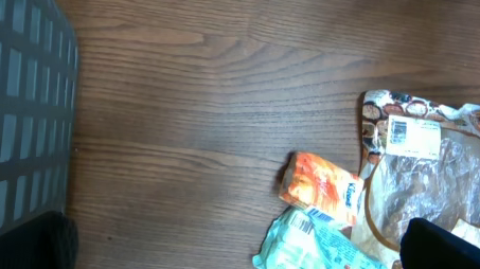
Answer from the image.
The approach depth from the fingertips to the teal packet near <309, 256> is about 168 mm.
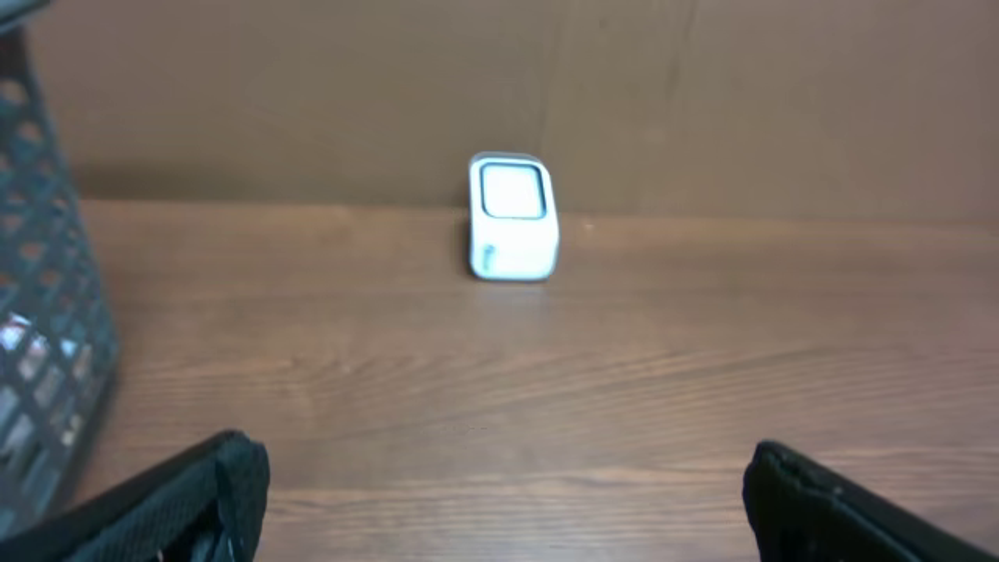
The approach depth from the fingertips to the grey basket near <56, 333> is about 178 mm.
